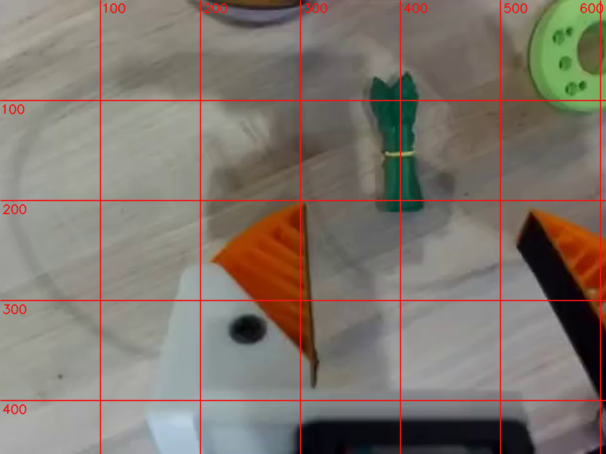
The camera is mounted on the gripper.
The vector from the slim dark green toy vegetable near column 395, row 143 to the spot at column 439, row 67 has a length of 7 cm.
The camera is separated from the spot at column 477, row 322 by 38 cm.
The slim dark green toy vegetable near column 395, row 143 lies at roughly 33 cm from the camera.
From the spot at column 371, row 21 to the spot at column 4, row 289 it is 33 cm.
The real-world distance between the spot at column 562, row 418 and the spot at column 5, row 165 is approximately 49 cm.
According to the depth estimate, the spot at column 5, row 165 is 32 cm from the camera.
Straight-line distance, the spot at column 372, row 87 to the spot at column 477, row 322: 21 cm.
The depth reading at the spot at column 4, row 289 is 33 cm.
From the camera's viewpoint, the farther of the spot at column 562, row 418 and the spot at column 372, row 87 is the spot at column 562, row 418.
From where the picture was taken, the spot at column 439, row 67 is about 35 cm away.
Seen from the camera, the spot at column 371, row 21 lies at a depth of 34 cm.
